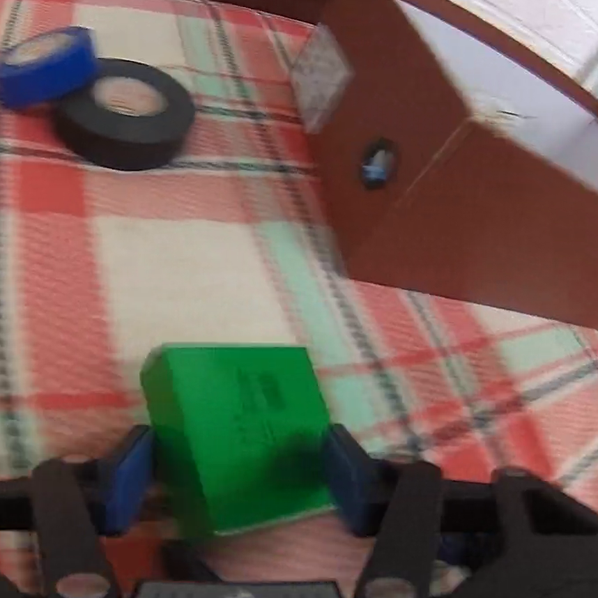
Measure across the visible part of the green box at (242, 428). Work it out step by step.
Actual size ≈ 5.6 cm
Edge pixels: (221, 344), (266, 525)
Size in the image = √((266 − 221)² + (525 − 344)²) = 187 px
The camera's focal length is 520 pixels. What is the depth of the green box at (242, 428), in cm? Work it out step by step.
Depth = focal length × actual size / size in the image = 520 × 5.6 / 187 = 15.6 cm
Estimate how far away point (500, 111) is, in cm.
36.7
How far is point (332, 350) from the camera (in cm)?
21.9
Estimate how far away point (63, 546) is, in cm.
6.9
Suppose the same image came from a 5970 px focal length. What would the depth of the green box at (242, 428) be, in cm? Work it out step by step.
Depth = focal length × actual size / size in the image = 5970 × 5.6 / 187 = 178.8 cm
